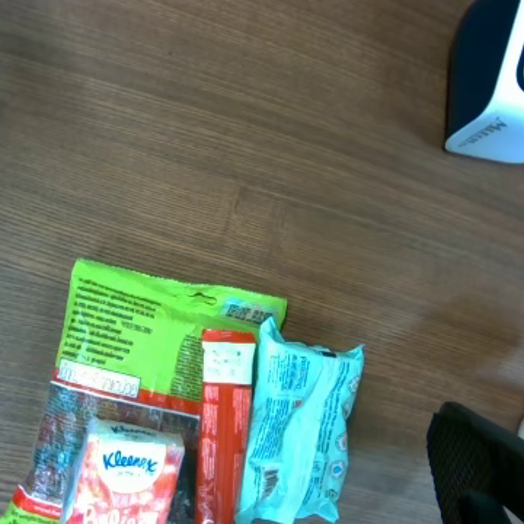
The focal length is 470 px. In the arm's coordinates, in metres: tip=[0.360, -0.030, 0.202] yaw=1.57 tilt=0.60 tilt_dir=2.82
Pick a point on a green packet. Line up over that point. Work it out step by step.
Green packet: pixel (139, 315)
Going straight down, the gripper lands at: (124, 354)
Error right in the image ≈ 0.008 m
Error up in the image ≈ 0.023 m
Image right, in the arm's axes = (cos(yaw), sin(yaw)) = (cos(1.57), sin(1.57)) = (0.001, 1.000)
Image up, in the arm's axes = (-sin(yaw), cos(yaw)) = (-1.000, 0.001)
Move = error right · image right + error up · image up = 0.008 · (0.001, 1.000) + 0.023 · (-1.000, 0.001) = (-0.023, 0.008) m
Target = tip + move = (0.360, -0.030) + (-0.023, 0.008) = (0.337, -0.022) m
Distance to move = √((-0.023)² + 0.008²) = 0.024 m
Lined up before the move (within 0.02 m)? 0.024 ≥ 0.02, so no
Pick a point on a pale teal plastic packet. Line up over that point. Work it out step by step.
Pale teal plastic packet: pixel (306, 376)
Going straight down, the gripper lands at: (124, 354)
Error right in the image ≈ 0.109 m
Error up in the image ≈ -0.013 m
Image right, in the arm's axes = (cos(yaw), sin(yaw)) = (cos(1.57), sin(1.57)) = (0.001, 1.000)
Image up, in the arm's axes = (-sin(yaw), cos(yaw)) = (-1.000, 0.001)
Move = error right · image right + error up · image up = 0.109 · (0.001, 1.000) + (-0.013) · (-1.000, 0.001) = (0.013, 0.109) m
Target = tip + move = (0.360, -0.030) + (0.013, 0.109) = (0.373, 0.079) m
Distance to move = √(0.013² + 0.109²) = 0.110 m
Lined up before the move (within 0.02 m)? 0.110 ≥ 0.02, so no
